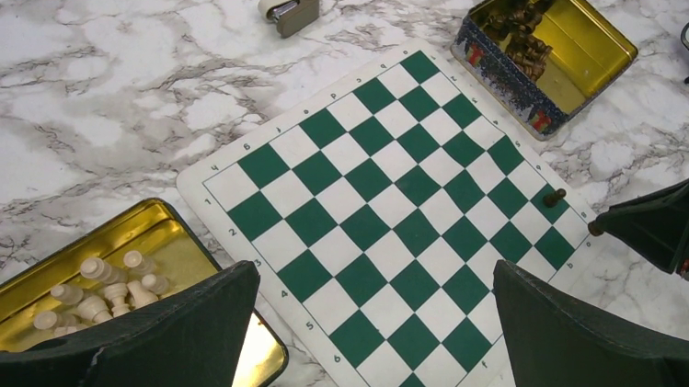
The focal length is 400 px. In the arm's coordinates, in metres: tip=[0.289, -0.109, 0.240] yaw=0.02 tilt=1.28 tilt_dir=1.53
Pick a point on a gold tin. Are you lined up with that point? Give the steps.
Gold tin: pixel (150, 230)
Going straight down, the gripper lands at: (331, 337)
Error right in the picture: about -0.161 m
Error up in the picture: about 0.084 m
Picture right, in the arm's axes = (cos(yaw), sin(yaw)) = (cos(0.02), sin(0.02)) = (1.000, 0.020)
Picture up, in the arm's axes = (-sin(yaw), cos(yaw)) = (-0.020, 1.000)
Move = error right * picture right + error up * picture up = -0.161 * (1.000, 0.020) + 0.084 * (-0.020, 1.000) = (-0.163, 0.081) m
New position = tip + move = (0.289, -0.109) + (-0.163, 0.081) = (0.126, -0.028) m
Length of the move = sqrt((-0.163)^2 + 0.081^2) = 0.182 m
Lined up (within 0.02 m)? 0.182 >= 0.02, so no
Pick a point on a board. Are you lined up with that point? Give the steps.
Board: pixel (374, 195)
Going straight down, the gripper lands at: (331, 337)
Error right in the picture: about 0.035 m
Error up in the picture: about 0.140 m
Picture right, in the arm's axes = (cos(yaw), sin(yaw)) = (cos(0.02), sin(0.02)) = (1.000, 0.020)
Picture up, in the arm's axes = (-sin(yaw), cos(yaw)) = (-0.020, 1.000)
Move = error right * picture right + error up * picture up = 0.035 * (1.000, 0.020) + 0.140 * (-0.020, 1.000) = (0.032, 0.141) m
New position = tip + move = (0.289, -0.109) + (0.032, 0.141) = (0.321, 0.032) m
Length of the move = sqrt(0.032^2 + 0.141^2) = 0.145 m
Lined up (within 0.02 m)? 0.145 >= 0.02, so no
